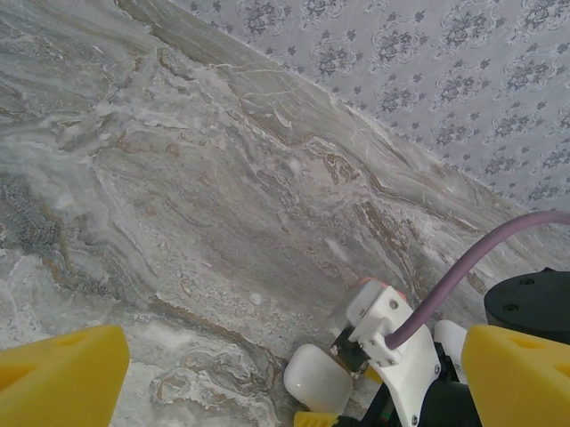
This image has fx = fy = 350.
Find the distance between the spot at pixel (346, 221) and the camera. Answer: ~16.2 in
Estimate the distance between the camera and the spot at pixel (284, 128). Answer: ~17.2 in
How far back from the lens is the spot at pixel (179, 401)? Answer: ~9.9 in
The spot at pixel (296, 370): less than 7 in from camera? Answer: no
